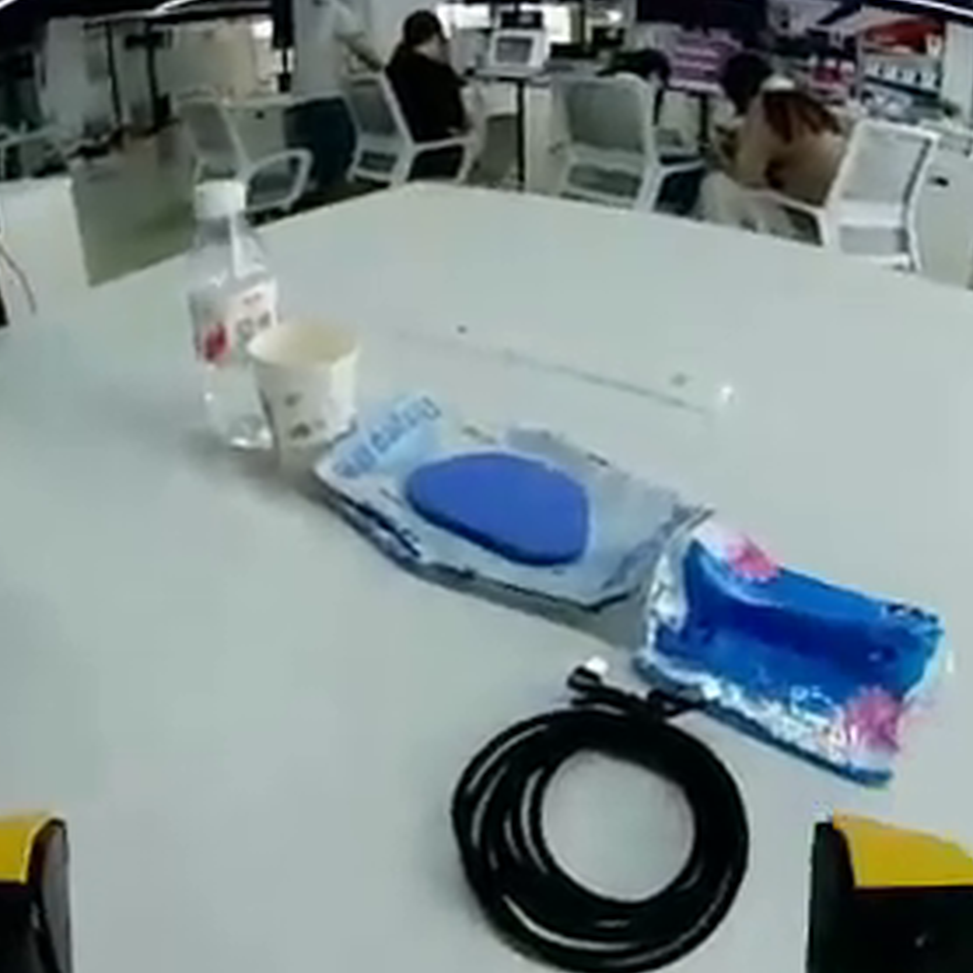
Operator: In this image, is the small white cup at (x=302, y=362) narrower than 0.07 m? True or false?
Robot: True
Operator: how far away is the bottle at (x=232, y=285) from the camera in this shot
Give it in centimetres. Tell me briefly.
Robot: The range from the camera to the bottle at (x=232, y=285) is 43.3 cm.
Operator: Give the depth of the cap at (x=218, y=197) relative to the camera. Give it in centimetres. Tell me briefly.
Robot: Relative to the camera, the cap at (x=218, y=197) sits at a depth of 41.3 cm.
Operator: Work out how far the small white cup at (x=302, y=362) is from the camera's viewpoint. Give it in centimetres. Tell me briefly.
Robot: The distance from the camera to the small white cup at (x=302, y=362) is 44.6 cm.
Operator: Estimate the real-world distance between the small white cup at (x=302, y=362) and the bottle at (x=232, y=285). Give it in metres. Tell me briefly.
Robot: From the small white cup at (x=302, y=362) to the bottle at (x=232, y=285) it is 0.066 m.
